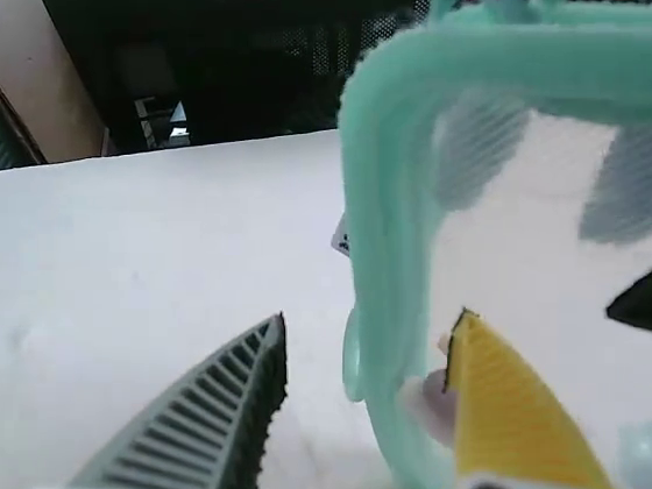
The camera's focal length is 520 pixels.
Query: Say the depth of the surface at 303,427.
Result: About 0.259 m
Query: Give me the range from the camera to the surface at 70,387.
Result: About 0.284 m
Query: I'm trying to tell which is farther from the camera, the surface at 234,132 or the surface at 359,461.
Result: The surface at 234,132
